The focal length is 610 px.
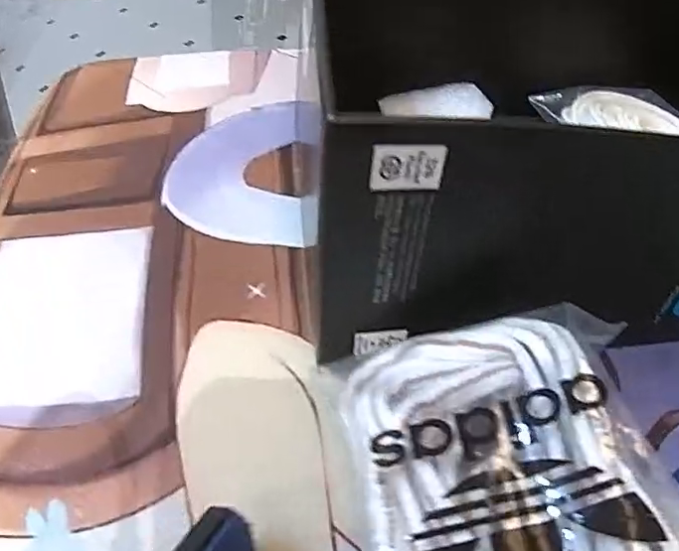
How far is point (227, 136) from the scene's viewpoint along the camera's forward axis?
0.222m

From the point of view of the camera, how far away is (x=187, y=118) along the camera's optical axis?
0.758ft

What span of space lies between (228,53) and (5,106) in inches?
4.32

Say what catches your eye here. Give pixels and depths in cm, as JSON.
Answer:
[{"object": "black box", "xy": [604, 213], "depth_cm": 12.3}]

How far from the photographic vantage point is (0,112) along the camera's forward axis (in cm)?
24.7

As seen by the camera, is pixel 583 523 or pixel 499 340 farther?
pixel 499 340

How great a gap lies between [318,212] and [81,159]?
13.8cm

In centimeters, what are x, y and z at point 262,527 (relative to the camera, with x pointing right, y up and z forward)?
(-1.9, -5.4, 12.6)

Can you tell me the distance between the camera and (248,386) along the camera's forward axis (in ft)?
0.494

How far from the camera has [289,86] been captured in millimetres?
249

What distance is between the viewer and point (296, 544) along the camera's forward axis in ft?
0.406

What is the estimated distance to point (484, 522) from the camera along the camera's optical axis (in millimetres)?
97

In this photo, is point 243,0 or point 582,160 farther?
point 243,0

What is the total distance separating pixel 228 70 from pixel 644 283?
196 mm

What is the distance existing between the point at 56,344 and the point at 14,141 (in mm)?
116

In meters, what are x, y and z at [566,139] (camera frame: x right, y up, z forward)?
(0.041, 0.026, 0.107)

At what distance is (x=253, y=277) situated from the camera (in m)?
0.175

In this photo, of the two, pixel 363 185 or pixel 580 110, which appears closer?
pixel 363 185
